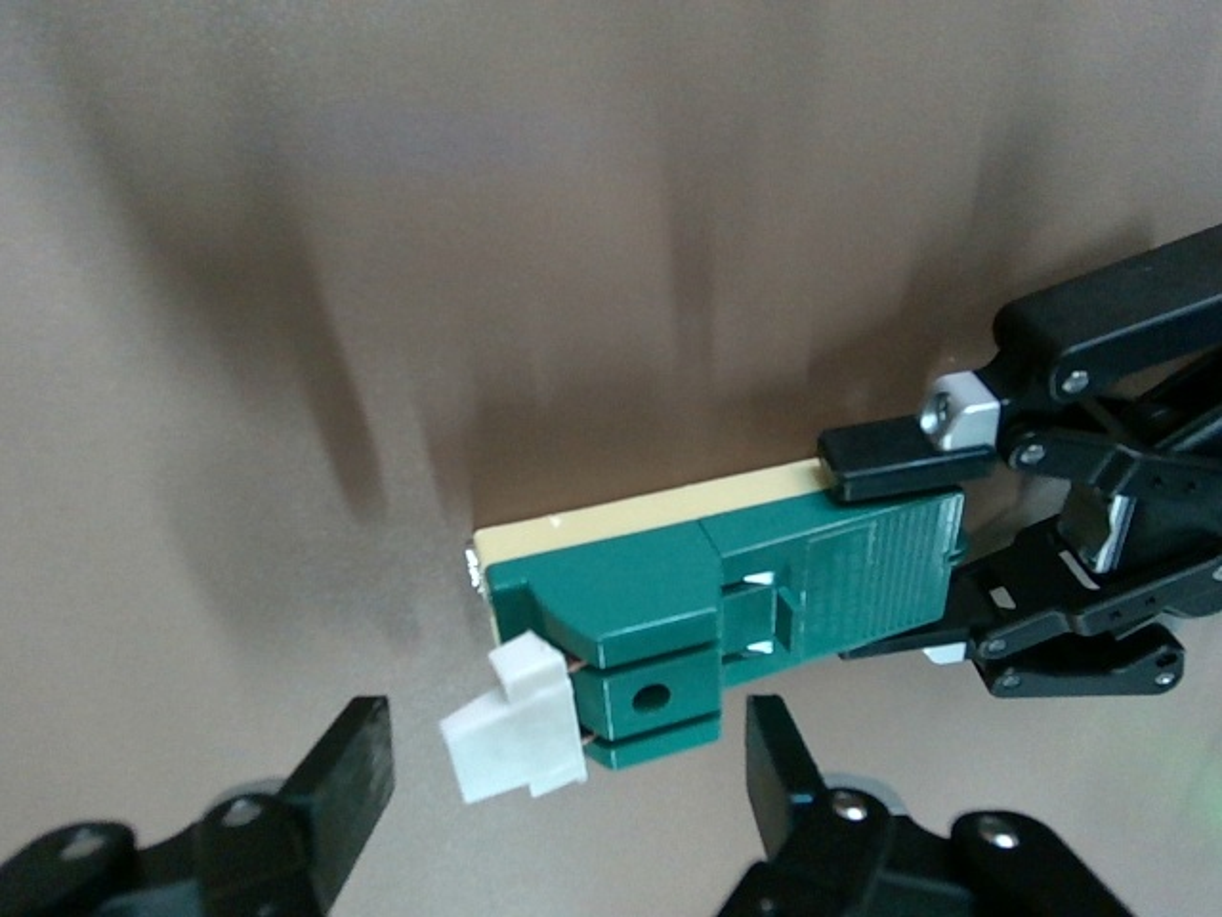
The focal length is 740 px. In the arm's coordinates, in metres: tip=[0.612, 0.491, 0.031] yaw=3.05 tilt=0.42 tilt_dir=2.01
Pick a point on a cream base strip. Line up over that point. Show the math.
Cream base strip: at (631, 512)
Where the gripper would land: (566, 730)
Offset right in the image ≈ 0.024 m
Offset up in the image ≈ 0.032 m
Image right, in the arm's axes = (cos(yaw), sin(yaw)) = (cos(3.05), sin(3.05)) = (-0.996, 0.091)
Image up, in the arm's axes = (-sin(yaw), cos(yaw)) = (-0.091, -0.996)
Move = offset right · image right + offset up · image up = 0.024 · (-0.996, 0.091) + 0.032 · (-0.091, -0.996) = (-0.027, -0.030) m
Goal = tip + move = (0.612, 0.491) + (-0.027, -0.030) = (0.585, 0.461) m
Distance to move = √((-0.027)² + (-0.030)²) = 0.040 m
Lined up before moving (within 0.02 m)? 0.040 ≥ 0.02, so no
